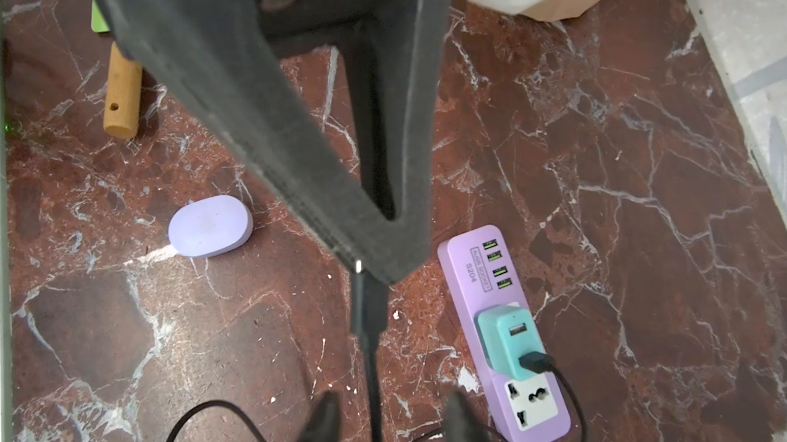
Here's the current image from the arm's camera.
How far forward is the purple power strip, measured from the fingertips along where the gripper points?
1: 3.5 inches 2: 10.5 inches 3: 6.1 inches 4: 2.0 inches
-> 3
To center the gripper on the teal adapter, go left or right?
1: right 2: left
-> 1
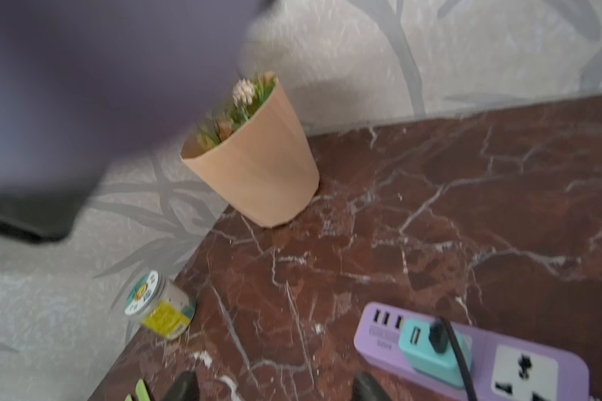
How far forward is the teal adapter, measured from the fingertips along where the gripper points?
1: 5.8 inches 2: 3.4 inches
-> 2
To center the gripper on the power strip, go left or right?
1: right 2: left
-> 1
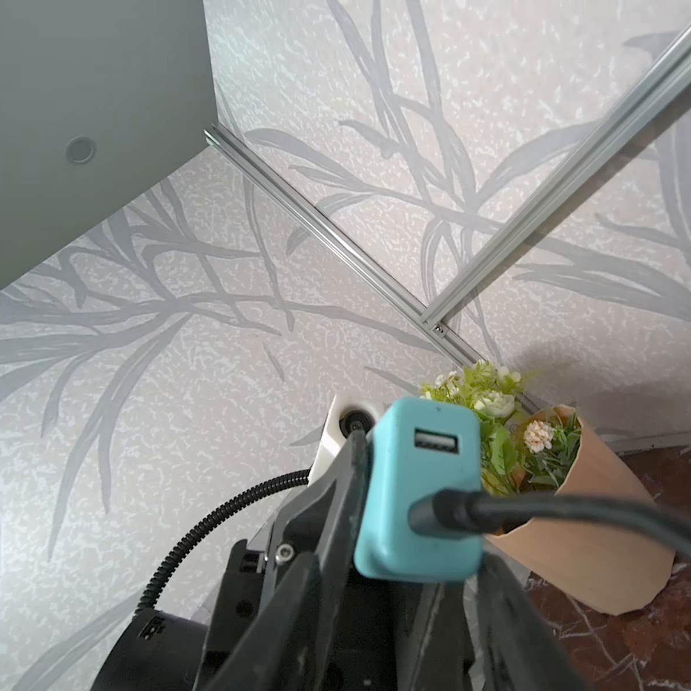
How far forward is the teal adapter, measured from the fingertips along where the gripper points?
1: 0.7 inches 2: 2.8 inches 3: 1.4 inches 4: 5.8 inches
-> 1
